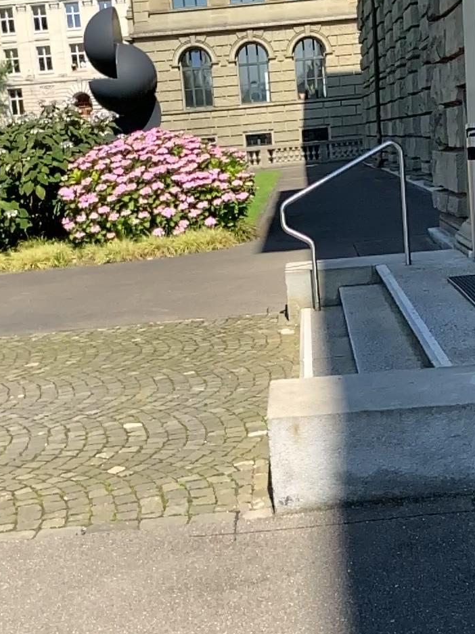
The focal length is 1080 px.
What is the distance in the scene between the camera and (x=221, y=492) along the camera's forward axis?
4.90 m

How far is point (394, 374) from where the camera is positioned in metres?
4.58

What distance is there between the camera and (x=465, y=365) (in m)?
4.79

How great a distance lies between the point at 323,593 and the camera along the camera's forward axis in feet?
11.8

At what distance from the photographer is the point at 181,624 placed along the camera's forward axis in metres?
3.50

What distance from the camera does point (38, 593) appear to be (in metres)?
3.84

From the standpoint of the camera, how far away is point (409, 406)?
14.1 ft
